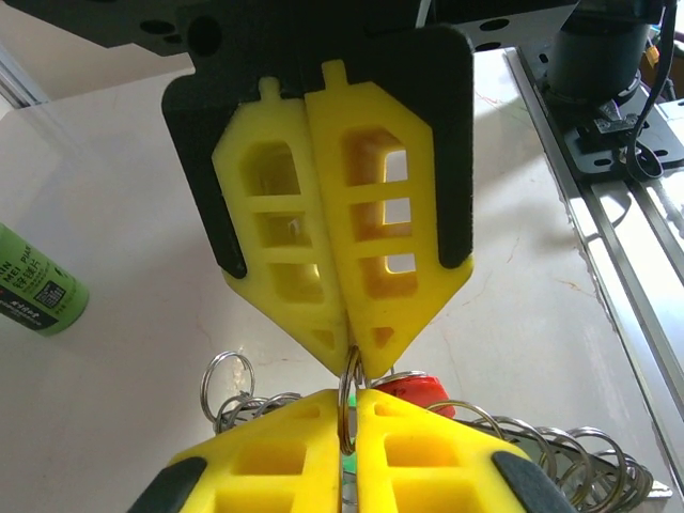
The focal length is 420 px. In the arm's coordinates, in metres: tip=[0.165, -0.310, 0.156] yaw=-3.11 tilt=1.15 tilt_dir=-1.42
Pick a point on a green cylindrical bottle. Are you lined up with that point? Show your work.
Green cylindrical bottle: pixel (44, 298)
Where the gripper would land, going straight down: (425, 512)
Gap right in the picture ≈ -0.259 m
Gap up in the picture ≈ 0.138 m
Picture right, in the arm's axes = (cos(yaw), sin(yaw)) = (cos(-3.11), sin(-3.11)) = (-1.000, -0.032)
Picture up, in the arm's axes = (-sin(yaw), cos(yaw)) = (0.032, -1.000)
Move = gap right × picture right + gap up × picture up = -0.259 × (-1.000, -0.032) + 0.138 × (0.032, -1.000) = (0.263, -0.130) m
New position = tip + move = (0.165, -0.310) + (0.263, -0.130) = (0.428, -0.440) m
Distance to move = √(0.263² + (-0.130)²) = 0.293 m
Lined up (within 0.02 m)? 0.293 ≥ 0.02, so no
